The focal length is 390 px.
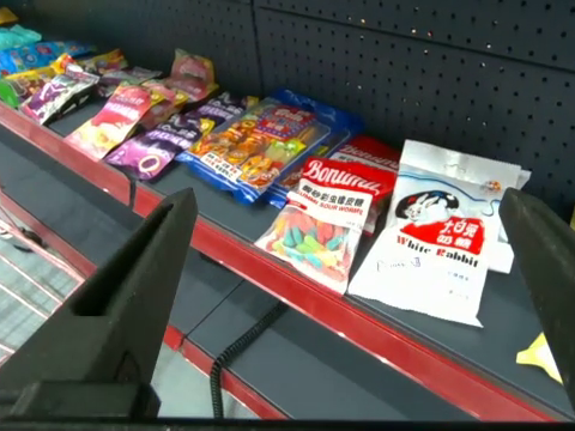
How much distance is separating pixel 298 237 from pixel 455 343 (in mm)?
208

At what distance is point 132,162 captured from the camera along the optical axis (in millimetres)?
619

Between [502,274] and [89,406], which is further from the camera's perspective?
[502,274]

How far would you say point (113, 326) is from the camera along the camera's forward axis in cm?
7.8

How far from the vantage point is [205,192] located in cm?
56.8

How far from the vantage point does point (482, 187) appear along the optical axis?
0.47 metres

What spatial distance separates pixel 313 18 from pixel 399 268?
0.40 metres

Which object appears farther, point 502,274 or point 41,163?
point 41,163

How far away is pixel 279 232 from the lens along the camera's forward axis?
49.3cm

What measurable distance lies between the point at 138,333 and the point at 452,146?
0.56 meters

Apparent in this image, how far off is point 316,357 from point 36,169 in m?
1.05

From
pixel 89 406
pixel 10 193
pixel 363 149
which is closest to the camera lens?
pixel 89 406

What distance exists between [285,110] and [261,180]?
6.45 inches

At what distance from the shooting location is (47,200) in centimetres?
116.9

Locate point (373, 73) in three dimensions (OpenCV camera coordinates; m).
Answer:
(0.128, -0.209, 0.573)

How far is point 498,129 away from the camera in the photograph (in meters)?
0.50

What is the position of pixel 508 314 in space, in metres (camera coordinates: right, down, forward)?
(0.234, 0.105, 0.397)

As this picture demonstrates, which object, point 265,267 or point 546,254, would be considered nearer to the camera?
point 546,254

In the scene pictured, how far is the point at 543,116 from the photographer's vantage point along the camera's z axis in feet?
1.51

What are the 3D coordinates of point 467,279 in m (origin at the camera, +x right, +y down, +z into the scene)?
(0.192, 0.068, 0.402)

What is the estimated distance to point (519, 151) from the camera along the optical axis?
503 mm

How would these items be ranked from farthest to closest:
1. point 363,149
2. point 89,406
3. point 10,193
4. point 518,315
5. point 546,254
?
point 10,193, point 363,149, point 518,315, point 546,254, point 89,406

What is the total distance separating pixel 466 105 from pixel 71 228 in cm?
100.2
